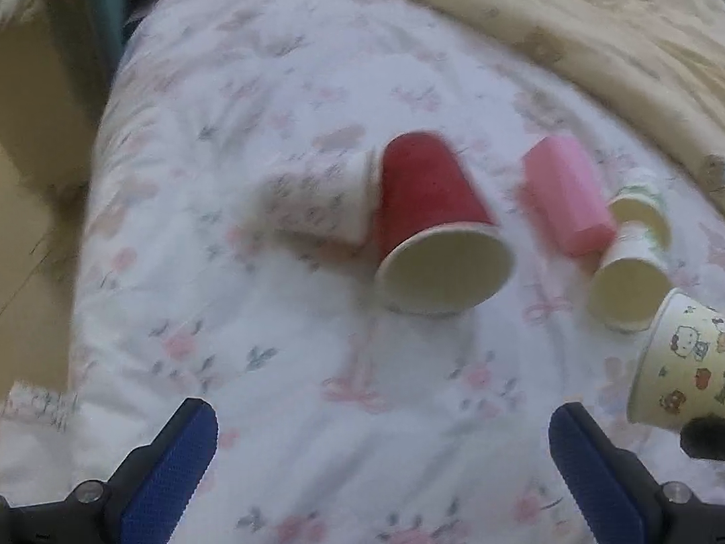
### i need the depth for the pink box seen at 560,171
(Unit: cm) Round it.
32 cm

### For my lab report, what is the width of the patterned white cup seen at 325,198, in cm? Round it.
5 cm

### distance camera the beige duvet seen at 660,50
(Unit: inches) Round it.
21 in

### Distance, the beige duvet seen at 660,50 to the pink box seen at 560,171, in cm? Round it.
52 cm

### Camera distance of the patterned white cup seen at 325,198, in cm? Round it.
26 cm

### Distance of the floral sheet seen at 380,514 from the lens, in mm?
212 mm

